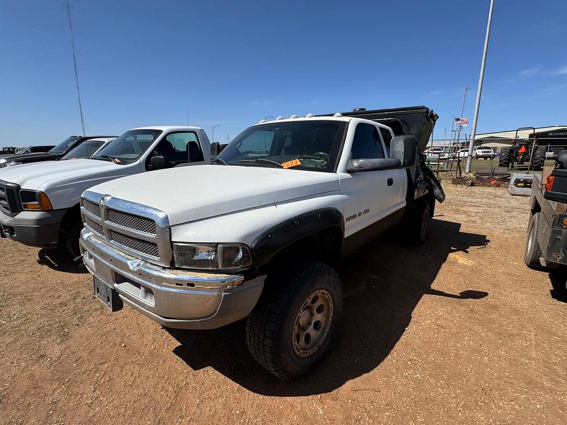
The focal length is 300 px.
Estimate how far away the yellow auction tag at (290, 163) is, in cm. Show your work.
Edges: (282, 167), (300, 161)
Real size ≈ 18.2 cm
Apparent size = √((300 − 282)² + (167 − 161)²) = 19 px
Depth = focal length × real size / apparent size = 300 × 18.2 / 19 = 287.4 cm
